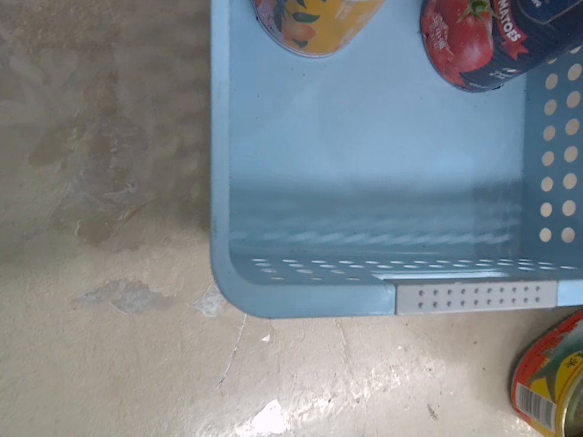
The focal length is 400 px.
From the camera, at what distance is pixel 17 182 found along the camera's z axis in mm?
197

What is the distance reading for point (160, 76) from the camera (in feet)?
0.687

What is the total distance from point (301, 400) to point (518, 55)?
20.6 centimetres

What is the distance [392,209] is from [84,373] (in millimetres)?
174

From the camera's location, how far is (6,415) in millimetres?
191

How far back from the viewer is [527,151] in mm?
248

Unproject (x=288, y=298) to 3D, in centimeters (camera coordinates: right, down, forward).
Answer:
(-0.1, 2.5, 13.2)

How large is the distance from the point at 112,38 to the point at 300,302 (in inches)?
5.96

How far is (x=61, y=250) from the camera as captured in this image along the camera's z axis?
0.199 m

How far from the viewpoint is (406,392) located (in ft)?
0.751

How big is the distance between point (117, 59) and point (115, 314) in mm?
112

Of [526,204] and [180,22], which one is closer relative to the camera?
[180,22]

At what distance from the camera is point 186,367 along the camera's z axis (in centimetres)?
20.6

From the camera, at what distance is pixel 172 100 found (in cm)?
21.0

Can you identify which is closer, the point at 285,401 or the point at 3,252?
the point at 3,252

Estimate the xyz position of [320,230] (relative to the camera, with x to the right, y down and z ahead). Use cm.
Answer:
(1.7, 0.7, 22.0)

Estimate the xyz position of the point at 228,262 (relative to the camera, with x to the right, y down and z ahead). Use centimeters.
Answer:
(-1.9, 1.3, 13.0)

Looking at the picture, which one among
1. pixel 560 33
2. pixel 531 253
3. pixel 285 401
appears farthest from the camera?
pixel 531 253

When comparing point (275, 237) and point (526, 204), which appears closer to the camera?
point (275, 237)

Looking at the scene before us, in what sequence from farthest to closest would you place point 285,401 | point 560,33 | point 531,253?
point 531,253 > point 285,401 > point 560,33

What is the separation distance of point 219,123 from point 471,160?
6.93 inches

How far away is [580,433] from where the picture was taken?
217 millimetres

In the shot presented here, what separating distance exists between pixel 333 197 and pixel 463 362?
0.435 feet
